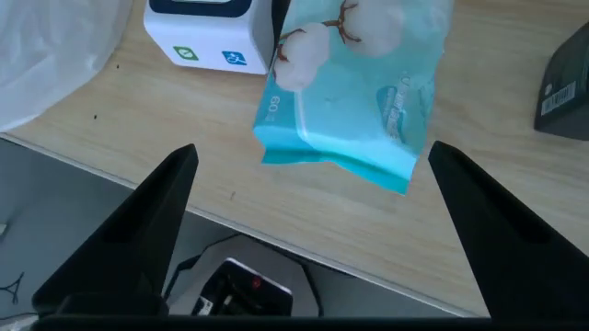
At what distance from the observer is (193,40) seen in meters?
0.232

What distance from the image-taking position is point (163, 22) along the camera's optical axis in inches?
8.82

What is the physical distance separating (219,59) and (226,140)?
6.7 cm

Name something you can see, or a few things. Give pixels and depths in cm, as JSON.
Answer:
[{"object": "bottle", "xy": [566, 87], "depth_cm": 18.8}, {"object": "tissue pack", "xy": [354, 92], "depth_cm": 17.7}, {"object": "scanner", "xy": [207, 33], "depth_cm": 21.9}]

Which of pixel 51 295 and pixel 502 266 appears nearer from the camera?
pixel 51 295

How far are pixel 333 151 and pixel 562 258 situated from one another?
0.127 meters

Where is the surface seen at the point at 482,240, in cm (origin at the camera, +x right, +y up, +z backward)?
(5.7, -2.3, -9.1)

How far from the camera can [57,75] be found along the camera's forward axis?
0.269m

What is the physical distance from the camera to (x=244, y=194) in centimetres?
24.5

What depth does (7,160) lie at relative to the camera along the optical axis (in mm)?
1465

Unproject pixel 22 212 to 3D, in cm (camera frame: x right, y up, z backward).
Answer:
(-128.3, -22.2, -139.8)

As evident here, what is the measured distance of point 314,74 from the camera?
185mm

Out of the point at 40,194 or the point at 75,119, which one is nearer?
the point at 75,119

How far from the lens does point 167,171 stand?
9.9 centimetres

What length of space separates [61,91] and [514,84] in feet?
1.305

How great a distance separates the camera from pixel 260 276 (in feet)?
2.911

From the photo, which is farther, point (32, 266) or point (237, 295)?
point (32, 266)

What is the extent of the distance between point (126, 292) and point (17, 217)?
1.859 meters
